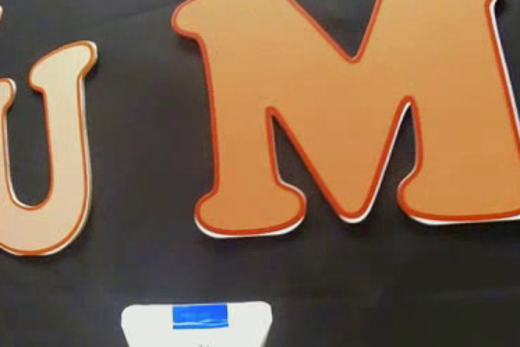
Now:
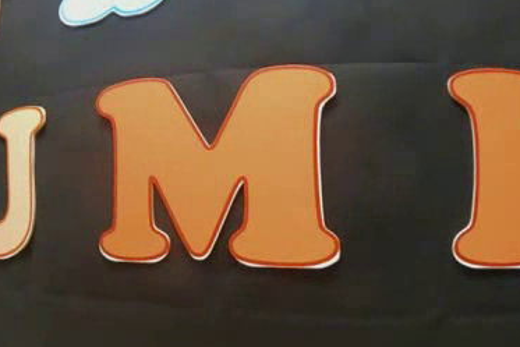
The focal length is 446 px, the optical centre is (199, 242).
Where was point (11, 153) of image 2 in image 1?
[52, 109]
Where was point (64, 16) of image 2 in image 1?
out of view
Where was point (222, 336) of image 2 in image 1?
[392, 333]
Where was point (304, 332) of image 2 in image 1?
[505, 313]
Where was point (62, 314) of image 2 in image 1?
hidden
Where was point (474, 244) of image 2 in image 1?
out of view
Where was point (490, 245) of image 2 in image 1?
out of view
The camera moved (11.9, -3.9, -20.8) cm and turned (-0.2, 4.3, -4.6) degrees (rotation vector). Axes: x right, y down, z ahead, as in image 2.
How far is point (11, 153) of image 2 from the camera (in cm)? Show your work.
Same point in image 1: (52, 109)
Lens distortion: too large to triangulate
Depth by eye ~ 74.7 cm
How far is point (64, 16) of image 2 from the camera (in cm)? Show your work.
Same point in image 1: out of view, so can't triangulate
Depth by eye ~ 70.8 cm
